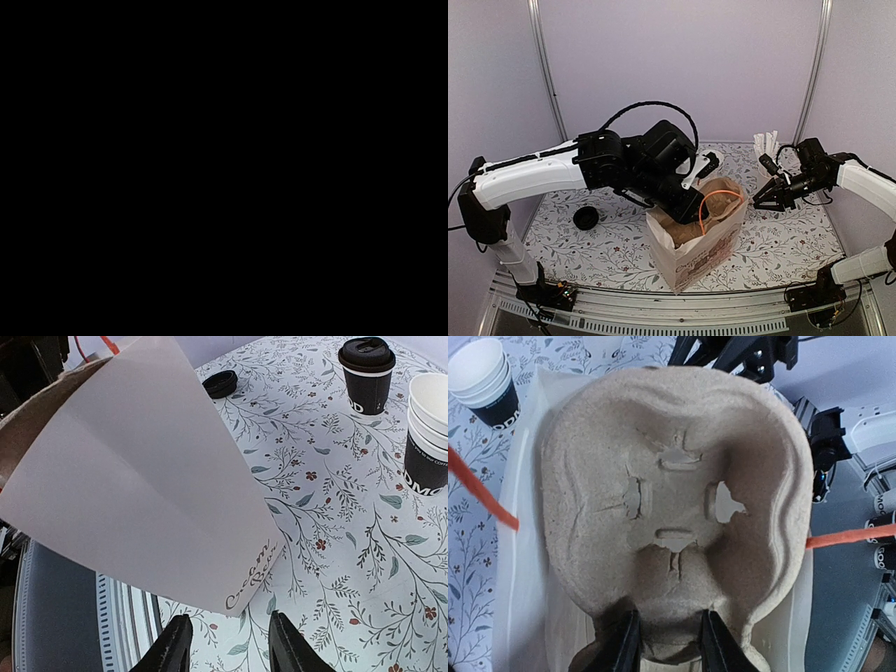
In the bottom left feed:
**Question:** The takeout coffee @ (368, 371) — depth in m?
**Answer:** about 0.249 m

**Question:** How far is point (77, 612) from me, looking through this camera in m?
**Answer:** about 0.368 m

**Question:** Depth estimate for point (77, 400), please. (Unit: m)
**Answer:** about 0.083 m

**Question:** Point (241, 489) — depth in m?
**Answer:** about 0.185 m

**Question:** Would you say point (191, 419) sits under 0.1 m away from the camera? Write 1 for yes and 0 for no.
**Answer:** 0

